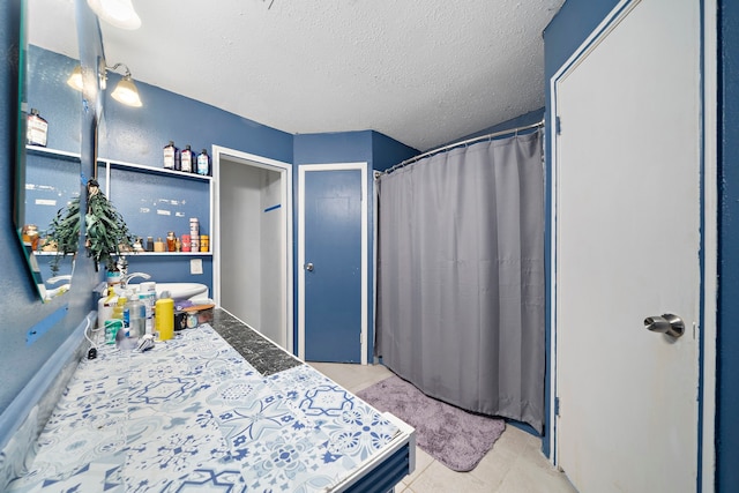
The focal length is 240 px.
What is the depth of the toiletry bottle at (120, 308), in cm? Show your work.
Edge pixels: (122, 297), (116, 319)
Actual size ≈ 10.1 cm
Size in the image = √((122 - 116)² + (319 - 297)²) = 23 px
Distance = focal length · actual size / size in the image = 240 · 10.1 / 23 = 105.4 cm
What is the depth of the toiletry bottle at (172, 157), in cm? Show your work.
Edge pixels: (171, 140), (171, 169)
Actual size ≈ 20.6 cm
Size in the image = 169 - 140 = 29 px
Distance = focal length · actual size / size in the image = 240 · 20.6 / 29 = 170.5 cm
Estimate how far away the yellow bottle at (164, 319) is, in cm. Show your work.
Edge pixels: (164, 298), (164, 341)
Actual size ≈ 17.1 cm
Size in the image = 341 - 298 = 43 px
Distance = focal length · actual size / size in the image = 240 · 17.1 / 43 = 95.4 cm
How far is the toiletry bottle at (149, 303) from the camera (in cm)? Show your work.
Edge pixels: (148, 281), (148, 333)
Actual size ≈ 23.1 cm
Size in the image = 333 - 281 = 52 px
Distance = focal length · actual size / size in the image = 240 · 23.1 / 52 = 106.6 cm
